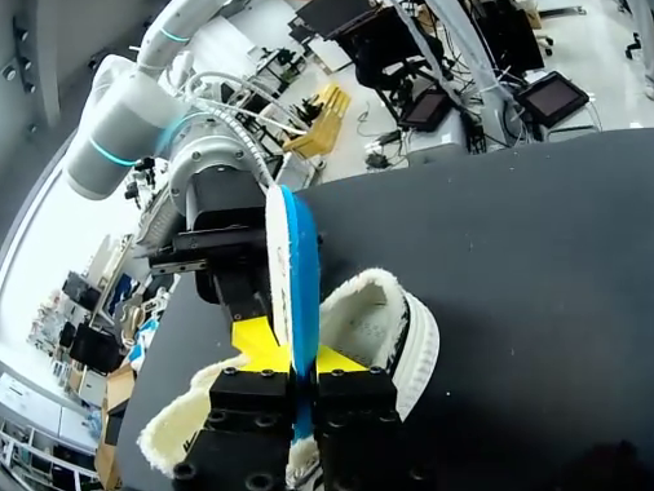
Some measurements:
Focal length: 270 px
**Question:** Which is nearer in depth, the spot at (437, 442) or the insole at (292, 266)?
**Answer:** insole at (292, 266)

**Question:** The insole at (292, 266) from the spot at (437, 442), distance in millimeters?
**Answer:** 138

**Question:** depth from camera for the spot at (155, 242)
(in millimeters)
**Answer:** 1039

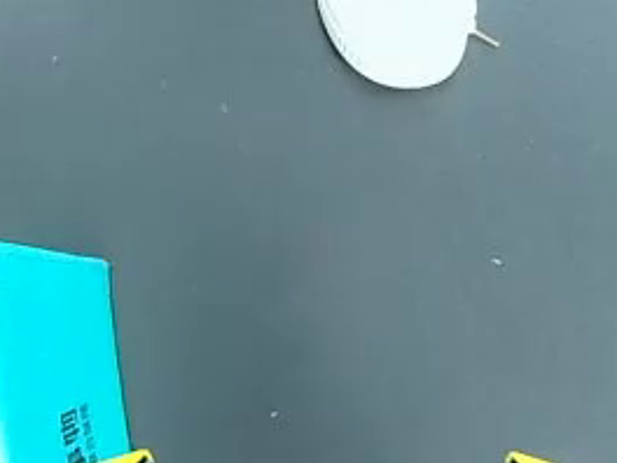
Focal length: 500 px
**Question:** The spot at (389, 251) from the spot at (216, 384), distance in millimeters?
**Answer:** 141

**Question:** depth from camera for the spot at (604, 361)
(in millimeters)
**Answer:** 301

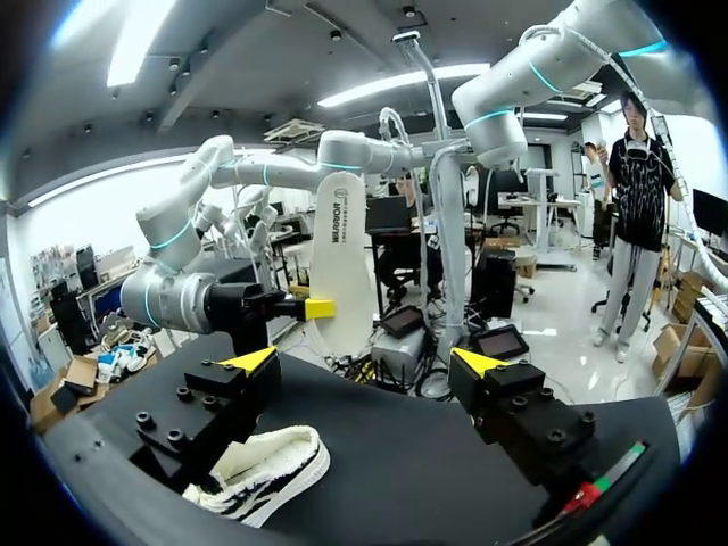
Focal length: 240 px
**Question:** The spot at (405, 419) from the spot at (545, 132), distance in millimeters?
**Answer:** 7431

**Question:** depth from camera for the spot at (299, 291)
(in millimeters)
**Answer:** 2375

